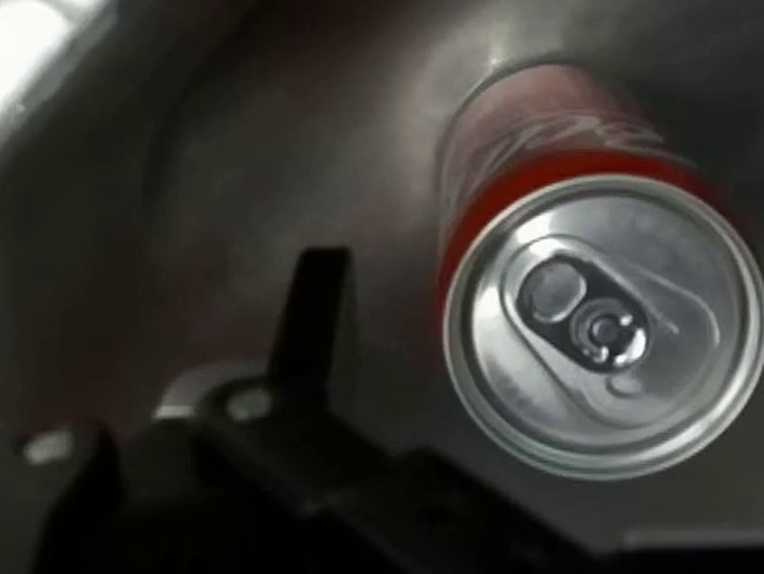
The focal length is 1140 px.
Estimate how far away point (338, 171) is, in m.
0.289
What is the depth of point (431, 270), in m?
0.296
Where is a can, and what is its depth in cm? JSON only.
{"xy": [603, 287], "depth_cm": 18.8}
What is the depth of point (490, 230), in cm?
18.7
